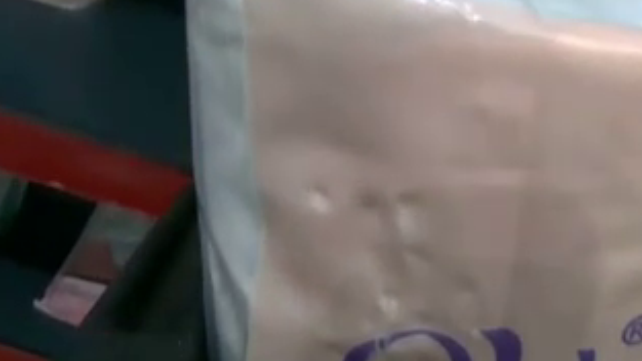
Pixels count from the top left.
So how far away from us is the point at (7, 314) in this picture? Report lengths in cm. 80.5 cm.
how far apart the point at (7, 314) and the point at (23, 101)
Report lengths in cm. 41.8 cm.
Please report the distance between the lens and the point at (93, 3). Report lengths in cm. 53.5 cm.
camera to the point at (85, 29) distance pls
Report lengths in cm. 51.7 cm.
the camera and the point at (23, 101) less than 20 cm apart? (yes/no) No.
